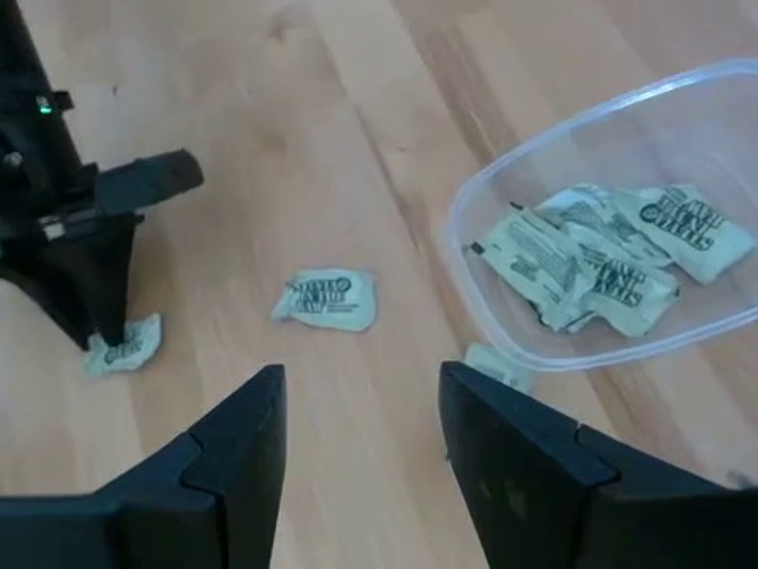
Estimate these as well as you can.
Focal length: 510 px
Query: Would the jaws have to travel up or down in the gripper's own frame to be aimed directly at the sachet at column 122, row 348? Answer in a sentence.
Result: In the gripper's own frame, pointing straight at the sachet at column 122, row 348 requires the gripper to move down.
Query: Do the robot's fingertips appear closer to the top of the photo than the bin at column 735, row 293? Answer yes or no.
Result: No.
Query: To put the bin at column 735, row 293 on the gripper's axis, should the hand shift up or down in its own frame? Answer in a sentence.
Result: In the tool frame, the vertical direction toward the bin at column 735, row 293 is down.
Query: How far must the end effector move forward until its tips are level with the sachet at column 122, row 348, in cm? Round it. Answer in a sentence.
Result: Measured along the approach axis, the fingertips are short of the sachet at column 122, row 348 by 19 cm.
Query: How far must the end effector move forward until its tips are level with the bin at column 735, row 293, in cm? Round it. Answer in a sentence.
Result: Measured along the approach axis, the fingertips are short of the bin at column 735, row 293 by 11 cm.
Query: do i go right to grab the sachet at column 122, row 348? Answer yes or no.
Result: no
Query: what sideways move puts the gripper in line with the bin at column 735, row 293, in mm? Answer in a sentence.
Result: In the left-right direction, the bin at column 735, row 293 is displaced from the claw by 173 mm to the right.
